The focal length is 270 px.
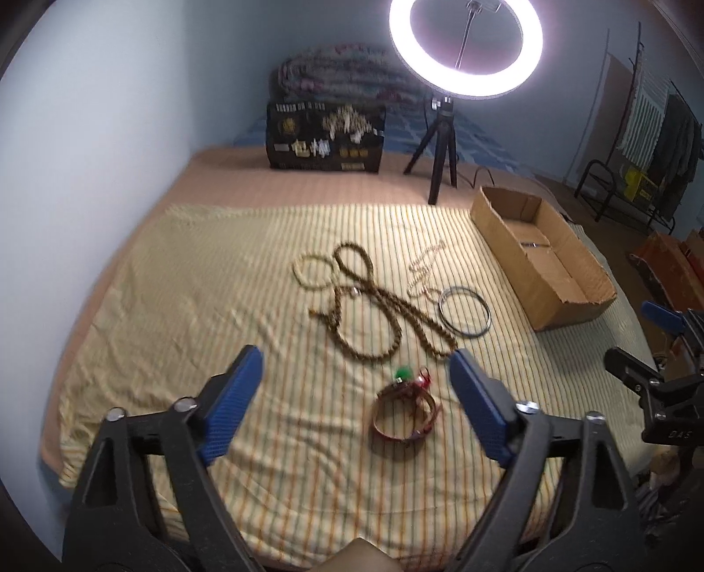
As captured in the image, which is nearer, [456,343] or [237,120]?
[456,343]

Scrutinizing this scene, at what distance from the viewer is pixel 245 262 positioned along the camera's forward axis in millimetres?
331

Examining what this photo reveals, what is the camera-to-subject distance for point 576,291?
1.092 feet

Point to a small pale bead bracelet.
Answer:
(310, 273)

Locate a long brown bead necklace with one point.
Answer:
(374,308)

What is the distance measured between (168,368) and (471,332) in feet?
1.108

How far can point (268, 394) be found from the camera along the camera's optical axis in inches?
9.02

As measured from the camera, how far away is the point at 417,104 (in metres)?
1.039

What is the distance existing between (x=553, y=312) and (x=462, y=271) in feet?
0.454

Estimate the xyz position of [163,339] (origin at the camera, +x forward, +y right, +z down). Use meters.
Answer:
(0.247, -0.214, 0.069)

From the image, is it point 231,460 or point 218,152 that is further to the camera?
point 218,152

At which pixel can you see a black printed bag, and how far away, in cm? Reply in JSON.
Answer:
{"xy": [326, 137], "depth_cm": 48.4}

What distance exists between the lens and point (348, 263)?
0.349m

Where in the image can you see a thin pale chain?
[423,269]

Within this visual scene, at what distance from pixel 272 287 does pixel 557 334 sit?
380 mm

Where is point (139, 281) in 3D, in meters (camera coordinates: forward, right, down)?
(0.292, -0.296, 0.005)

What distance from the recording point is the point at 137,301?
272 millimetres

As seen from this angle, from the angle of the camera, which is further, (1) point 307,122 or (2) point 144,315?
(1) point 307,122

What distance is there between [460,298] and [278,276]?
0.227 metres

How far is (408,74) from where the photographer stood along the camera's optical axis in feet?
3.000

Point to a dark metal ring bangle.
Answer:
(465, 311)

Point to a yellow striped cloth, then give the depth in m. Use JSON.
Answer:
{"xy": [176, 330], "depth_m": 0.257}

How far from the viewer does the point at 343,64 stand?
2.928 feet
